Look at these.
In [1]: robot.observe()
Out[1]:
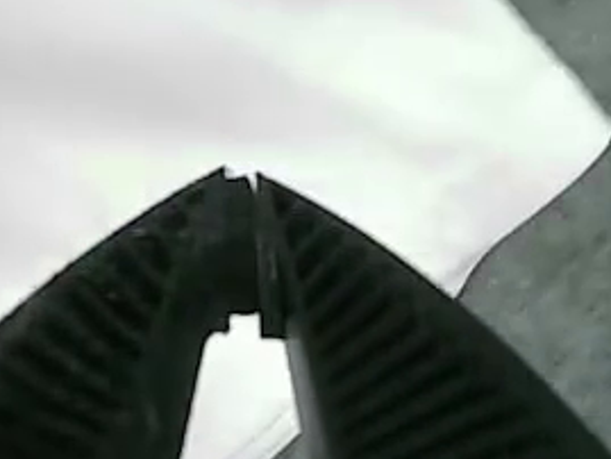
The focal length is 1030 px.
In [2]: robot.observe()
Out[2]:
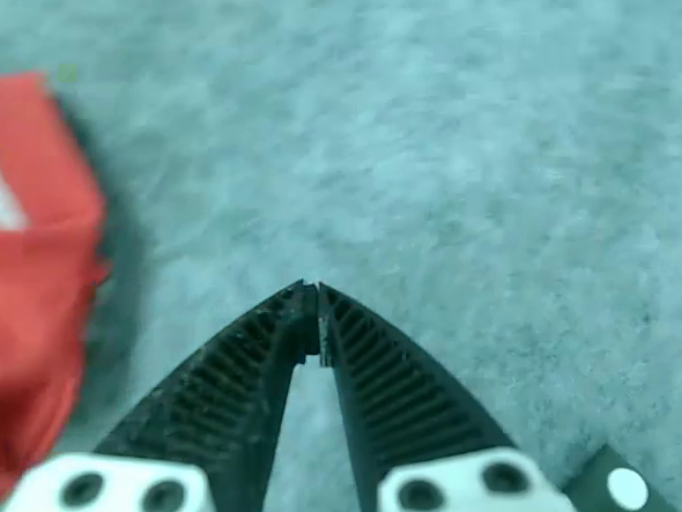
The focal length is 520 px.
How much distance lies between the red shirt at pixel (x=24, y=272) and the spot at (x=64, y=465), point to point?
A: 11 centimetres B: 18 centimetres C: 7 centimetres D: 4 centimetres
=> C
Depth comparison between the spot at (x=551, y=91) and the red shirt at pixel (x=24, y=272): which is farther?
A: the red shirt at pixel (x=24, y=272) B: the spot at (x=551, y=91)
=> B
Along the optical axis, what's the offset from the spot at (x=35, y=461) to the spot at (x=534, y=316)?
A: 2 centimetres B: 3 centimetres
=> B
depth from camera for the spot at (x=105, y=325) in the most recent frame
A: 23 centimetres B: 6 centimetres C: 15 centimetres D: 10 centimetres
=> C
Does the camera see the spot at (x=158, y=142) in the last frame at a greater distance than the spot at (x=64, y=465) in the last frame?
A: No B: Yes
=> B
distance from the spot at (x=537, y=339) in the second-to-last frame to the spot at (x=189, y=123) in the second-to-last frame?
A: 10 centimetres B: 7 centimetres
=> A
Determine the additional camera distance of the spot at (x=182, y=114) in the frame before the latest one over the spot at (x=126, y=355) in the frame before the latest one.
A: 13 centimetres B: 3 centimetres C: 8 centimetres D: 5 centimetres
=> A
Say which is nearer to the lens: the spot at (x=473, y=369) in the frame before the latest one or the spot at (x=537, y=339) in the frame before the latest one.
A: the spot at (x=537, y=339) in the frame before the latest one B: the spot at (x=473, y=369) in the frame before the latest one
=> B
